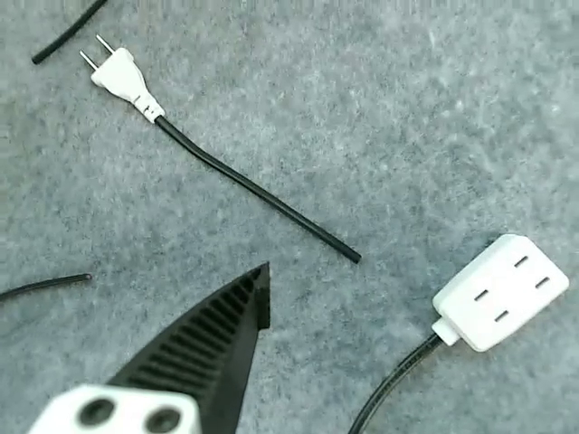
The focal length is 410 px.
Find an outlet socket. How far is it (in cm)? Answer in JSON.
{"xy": [502, 291], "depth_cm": 17.3}
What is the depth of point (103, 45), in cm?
22.7
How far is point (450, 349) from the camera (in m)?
0.195
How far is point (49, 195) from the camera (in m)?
0.230
